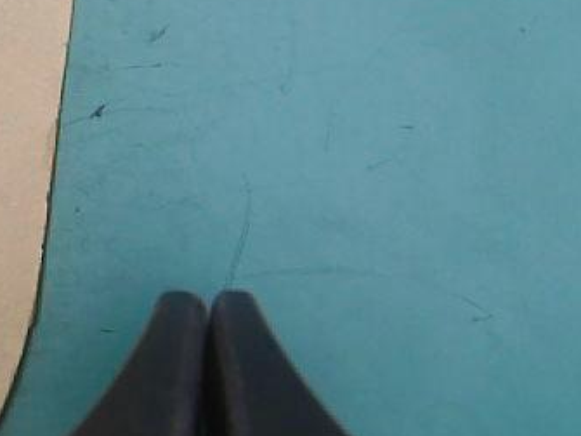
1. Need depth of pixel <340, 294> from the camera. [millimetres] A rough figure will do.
277 millimeters
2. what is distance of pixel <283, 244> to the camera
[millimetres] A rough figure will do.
276 millimeters
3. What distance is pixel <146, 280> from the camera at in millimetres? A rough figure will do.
268 millimeters
